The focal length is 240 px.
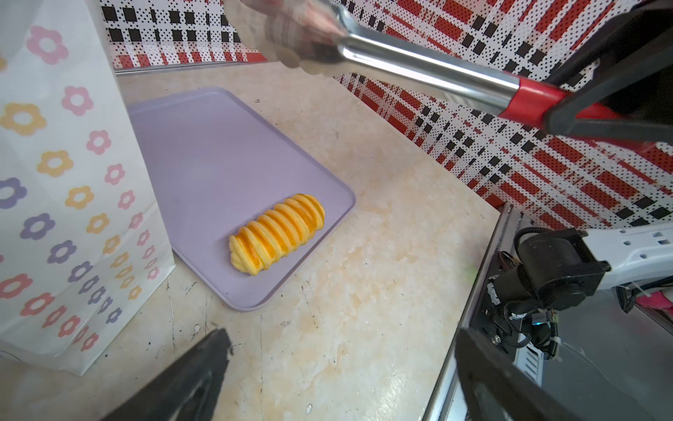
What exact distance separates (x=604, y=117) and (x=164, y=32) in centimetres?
72.1

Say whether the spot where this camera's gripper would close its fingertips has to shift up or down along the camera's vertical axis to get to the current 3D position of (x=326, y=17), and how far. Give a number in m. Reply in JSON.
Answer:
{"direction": "up", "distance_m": 0.152}

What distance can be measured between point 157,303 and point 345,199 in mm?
295

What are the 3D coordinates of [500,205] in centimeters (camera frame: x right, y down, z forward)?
(43.6, -0.8, 64.8)

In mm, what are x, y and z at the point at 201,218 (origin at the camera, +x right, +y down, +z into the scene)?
(-192, 13, 321)

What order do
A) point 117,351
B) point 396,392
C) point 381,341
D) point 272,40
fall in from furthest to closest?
point 381,341 > point 396,392 > point 117,351 > point 272,40

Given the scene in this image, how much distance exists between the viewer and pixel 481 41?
529mm

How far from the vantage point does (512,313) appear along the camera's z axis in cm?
38.1

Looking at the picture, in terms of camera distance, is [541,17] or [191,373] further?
[541,17]

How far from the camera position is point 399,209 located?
473mm

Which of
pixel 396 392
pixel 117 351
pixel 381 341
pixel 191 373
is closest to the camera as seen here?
pixel 191 373

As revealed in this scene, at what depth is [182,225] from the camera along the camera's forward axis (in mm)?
308

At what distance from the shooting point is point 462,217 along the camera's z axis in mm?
527

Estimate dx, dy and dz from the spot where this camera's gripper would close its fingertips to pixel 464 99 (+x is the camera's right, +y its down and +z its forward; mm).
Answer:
(83, -119, 64)

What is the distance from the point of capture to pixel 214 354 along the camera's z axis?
0.282 ft

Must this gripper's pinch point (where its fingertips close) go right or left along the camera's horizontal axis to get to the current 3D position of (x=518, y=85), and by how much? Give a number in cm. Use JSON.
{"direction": "right", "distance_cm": 11.7}

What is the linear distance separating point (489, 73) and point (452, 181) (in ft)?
1.600

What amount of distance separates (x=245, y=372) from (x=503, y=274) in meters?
0.401

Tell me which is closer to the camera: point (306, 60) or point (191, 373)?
point (191, 373)

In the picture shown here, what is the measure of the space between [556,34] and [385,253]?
20.41 inches

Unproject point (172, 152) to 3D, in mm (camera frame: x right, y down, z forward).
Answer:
(-264, -81, 368)

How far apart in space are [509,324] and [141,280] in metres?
0.491

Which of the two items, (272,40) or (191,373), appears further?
(272,40)

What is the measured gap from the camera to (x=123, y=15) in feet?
1.457

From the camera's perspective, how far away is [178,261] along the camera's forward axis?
286mm

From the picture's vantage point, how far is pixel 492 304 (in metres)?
0.390

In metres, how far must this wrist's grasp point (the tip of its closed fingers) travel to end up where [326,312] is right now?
0.229
